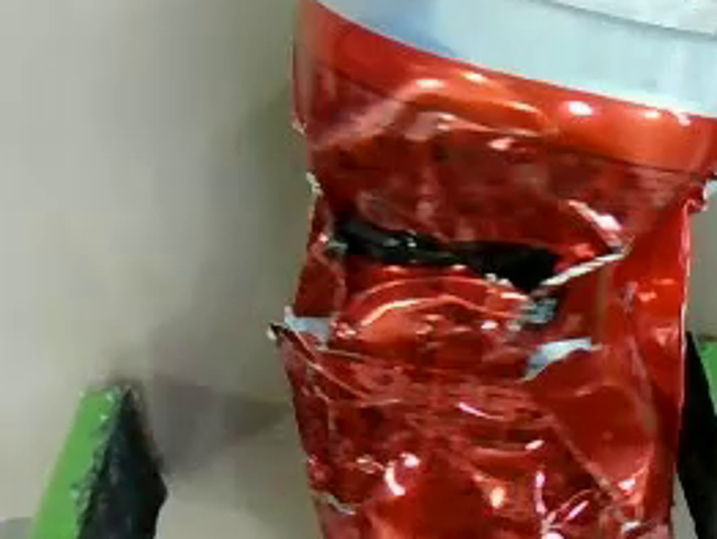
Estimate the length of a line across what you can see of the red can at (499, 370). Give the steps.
Actual size: about 4.4 cm
Edges: (278, 323), (679, 408)
Size in pixels = sqrt((679 - 278)^2 + (408 - 323)^2) = 410 px
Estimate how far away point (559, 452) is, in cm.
9.6
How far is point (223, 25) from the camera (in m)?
0.128
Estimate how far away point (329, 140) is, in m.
0.090
